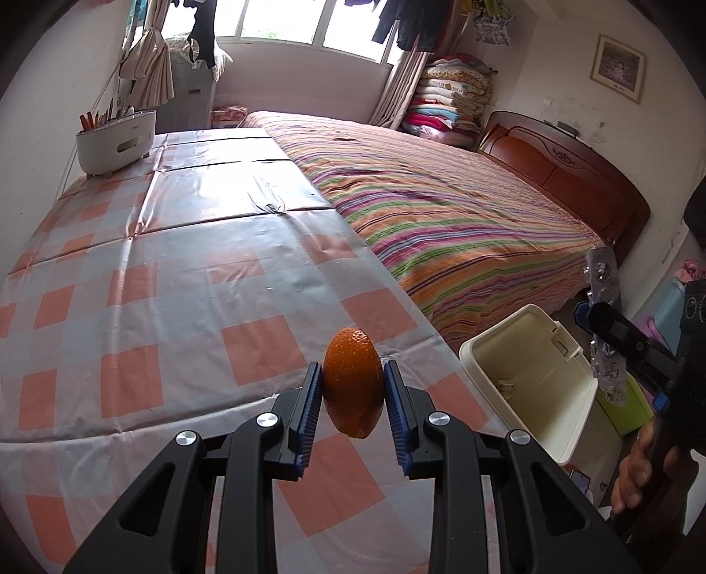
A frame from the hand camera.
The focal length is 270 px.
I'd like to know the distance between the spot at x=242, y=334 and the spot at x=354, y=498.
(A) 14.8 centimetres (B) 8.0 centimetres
A
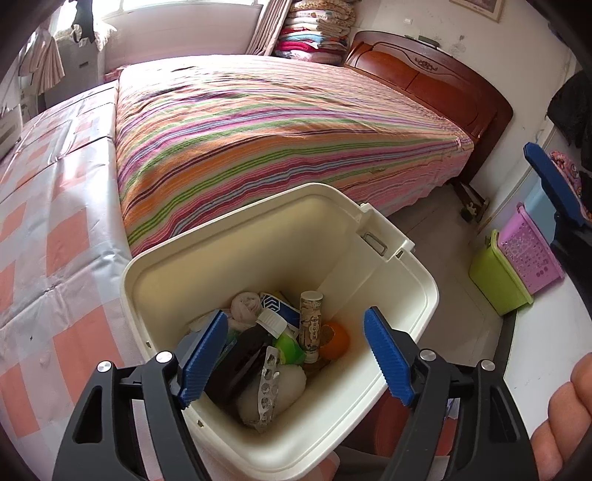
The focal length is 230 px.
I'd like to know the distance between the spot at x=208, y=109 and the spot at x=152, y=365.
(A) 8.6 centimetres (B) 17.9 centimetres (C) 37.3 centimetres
C
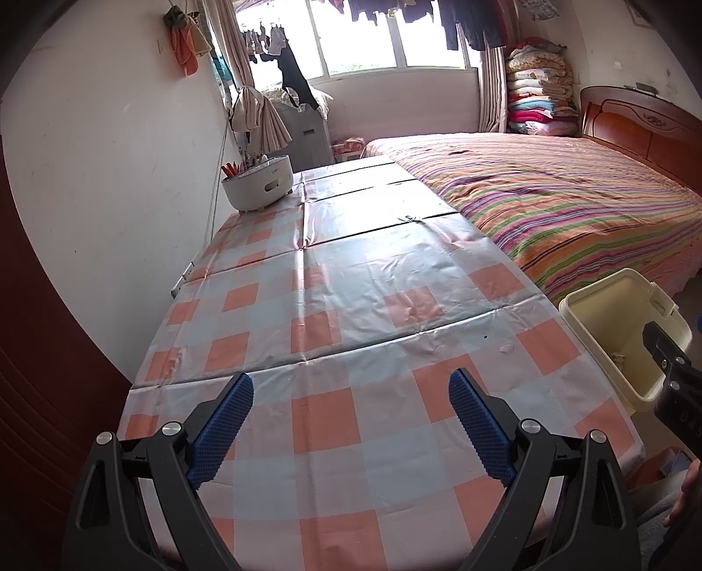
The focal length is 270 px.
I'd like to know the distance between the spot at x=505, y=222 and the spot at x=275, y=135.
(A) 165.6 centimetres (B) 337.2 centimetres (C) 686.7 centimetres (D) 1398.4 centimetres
A
